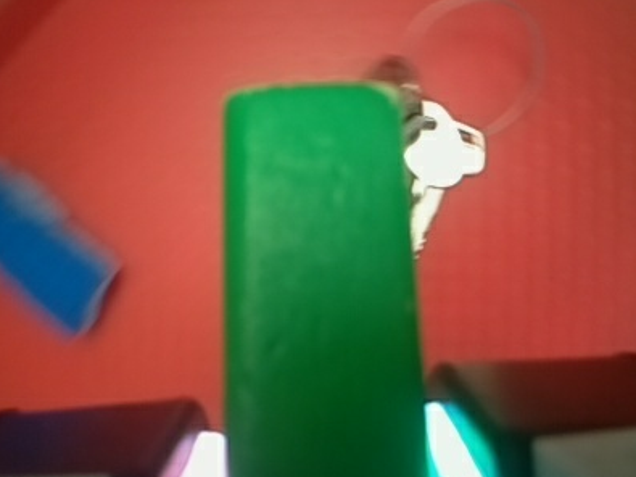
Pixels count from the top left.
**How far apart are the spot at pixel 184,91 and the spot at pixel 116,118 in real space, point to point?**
About 2.9 cm, straight-line.

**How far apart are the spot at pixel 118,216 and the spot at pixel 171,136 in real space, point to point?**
About 3.9 cm, straight-line.

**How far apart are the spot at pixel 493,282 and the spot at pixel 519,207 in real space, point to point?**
About 3.0 cm, straight-line.

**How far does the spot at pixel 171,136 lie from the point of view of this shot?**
20.7 cm, roughly.

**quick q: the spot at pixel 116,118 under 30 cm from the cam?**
yes

